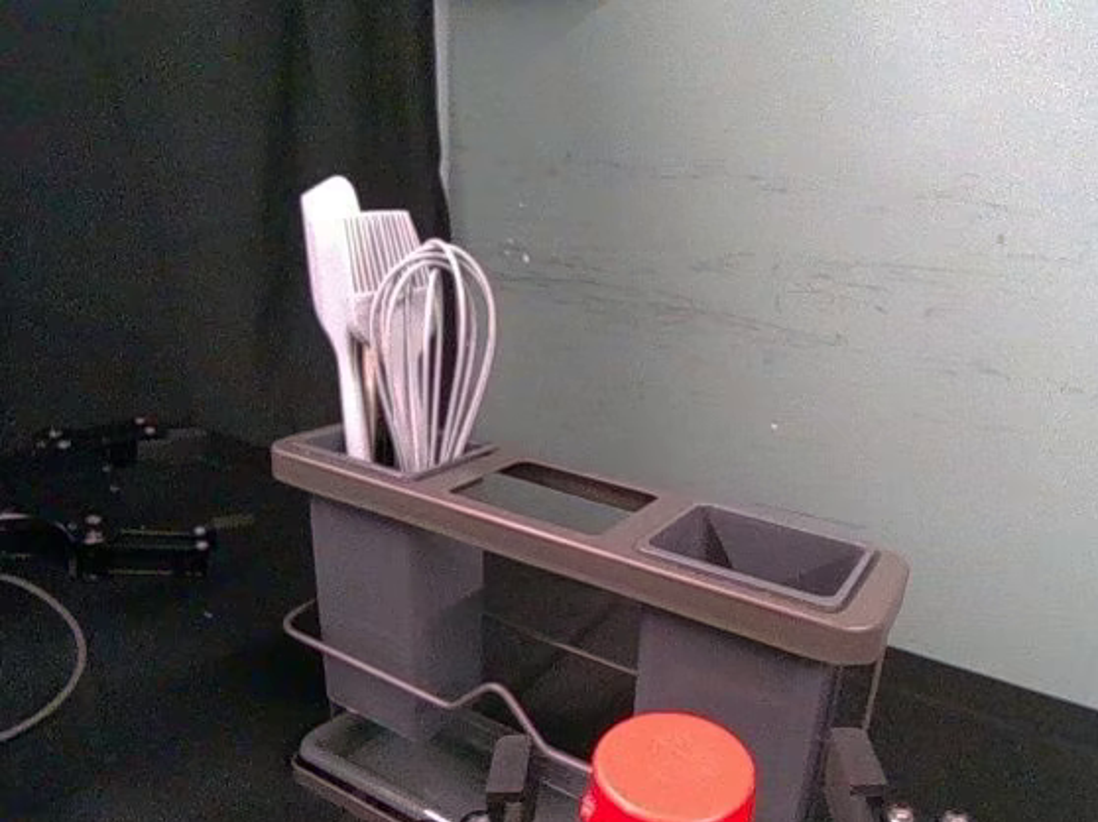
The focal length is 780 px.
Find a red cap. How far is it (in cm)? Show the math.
Position in the image: (666, 805)
Endpoints: (581, 815), (752, 815)
Size in pixels = 752 − 581 = 171 px
Actual size ≈ 3.0 cm
Distance from the camera = focal length × actual size / size in pixels = 780 × 3.0 / 171 = 13.7 cm
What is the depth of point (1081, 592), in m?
0.72
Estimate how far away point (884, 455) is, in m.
0.78
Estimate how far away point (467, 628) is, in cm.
32.8
